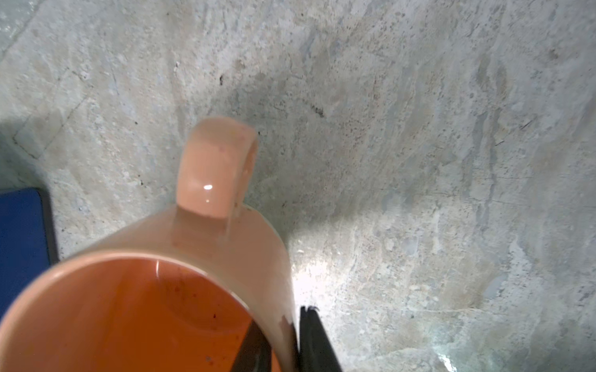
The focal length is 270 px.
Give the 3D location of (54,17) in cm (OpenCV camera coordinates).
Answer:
(-14.4, -9.2, 14.2)

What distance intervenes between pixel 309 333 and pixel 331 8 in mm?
157

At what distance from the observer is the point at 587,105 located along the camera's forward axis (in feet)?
0.567

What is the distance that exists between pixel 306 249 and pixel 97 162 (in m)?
0.141

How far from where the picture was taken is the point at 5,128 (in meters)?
0.148

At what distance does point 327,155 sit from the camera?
6.55 inches

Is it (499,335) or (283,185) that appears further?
(499,335)

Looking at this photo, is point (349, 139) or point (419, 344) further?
point (419, 344)

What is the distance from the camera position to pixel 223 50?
15.3 cm

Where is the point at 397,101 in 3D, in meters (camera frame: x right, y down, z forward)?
(0.060, -0.048, 0.164)

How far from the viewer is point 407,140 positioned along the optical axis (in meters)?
0.168

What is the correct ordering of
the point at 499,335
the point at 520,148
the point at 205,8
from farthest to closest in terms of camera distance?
the point at 499,335 → the point at 520,148 → the point at 205,8

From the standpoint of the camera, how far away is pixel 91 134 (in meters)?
0.153

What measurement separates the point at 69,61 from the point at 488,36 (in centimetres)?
25.0

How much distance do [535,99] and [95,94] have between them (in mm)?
268

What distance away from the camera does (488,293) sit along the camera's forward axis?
0.620 feet

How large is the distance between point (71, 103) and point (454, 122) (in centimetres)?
23.4

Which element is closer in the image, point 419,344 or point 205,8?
point 205,8

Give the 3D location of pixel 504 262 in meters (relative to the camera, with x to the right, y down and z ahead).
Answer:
(0.134, 0.046, 0.186)

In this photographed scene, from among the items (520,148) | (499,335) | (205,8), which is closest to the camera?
(205,8)

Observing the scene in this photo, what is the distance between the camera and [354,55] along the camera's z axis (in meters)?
0.158

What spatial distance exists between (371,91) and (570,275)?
17.6 centimetres

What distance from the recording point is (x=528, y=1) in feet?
0.530
